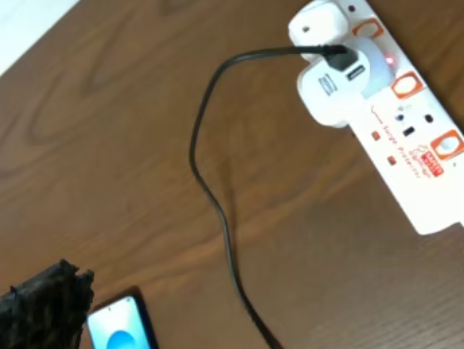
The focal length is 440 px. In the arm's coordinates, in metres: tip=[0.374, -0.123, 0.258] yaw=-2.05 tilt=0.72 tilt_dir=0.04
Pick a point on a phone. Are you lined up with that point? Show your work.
Phone: at (119, 324)
Where the gripper would land if lowered vertically: (421, 231)
Error right in the picture ≈ -0.299 m
Error up in the picture ≈ -0.100 m
Picture right, in the arm's axes = (cos(yaw), sin(yaw)) = (cos(-2.05), sin(-2.05)) = (-0.461, -0.887)
Picture up, in the arm's axes = (-sin(yaw), cos(yaw)) = (0.887, -0.461)
Move = error right × picture right + error up × picture up = -0.299 × (-0.461, -0.887) + (-0.100) × (0.887, -0.461) = (0.049, 0.311) m
Goal = tip + move = (0.374, -0.123) + (0.049, 0.311) = (0.423, 0.188) m
Distance to move = √(0.049² + 0.311²) = 0.315 m
Lined up (within 0.02 m)? 0.315 ≥ 0.02, so no
